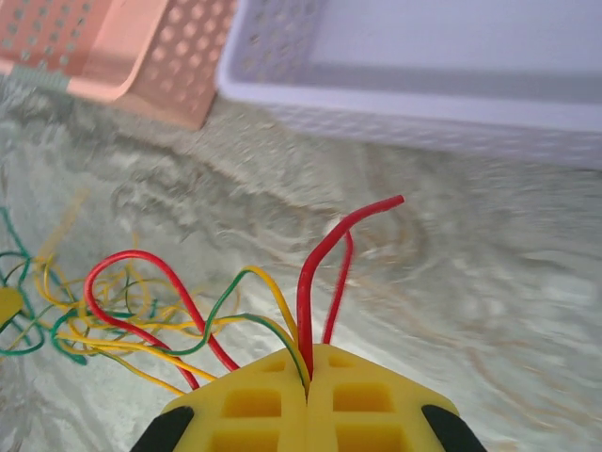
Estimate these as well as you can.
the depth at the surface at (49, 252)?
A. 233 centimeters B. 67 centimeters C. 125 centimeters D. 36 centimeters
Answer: D
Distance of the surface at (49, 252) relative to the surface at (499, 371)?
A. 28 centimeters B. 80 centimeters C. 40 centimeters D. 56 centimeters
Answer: C
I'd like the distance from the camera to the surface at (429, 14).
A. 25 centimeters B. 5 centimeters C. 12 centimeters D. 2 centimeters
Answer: A
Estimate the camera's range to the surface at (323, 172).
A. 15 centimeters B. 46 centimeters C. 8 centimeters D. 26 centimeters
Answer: D
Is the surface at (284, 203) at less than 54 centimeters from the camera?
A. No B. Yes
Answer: B
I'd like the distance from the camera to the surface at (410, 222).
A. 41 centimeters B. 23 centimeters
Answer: B
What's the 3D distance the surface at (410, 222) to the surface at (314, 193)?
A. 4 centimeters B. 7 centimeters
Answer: B
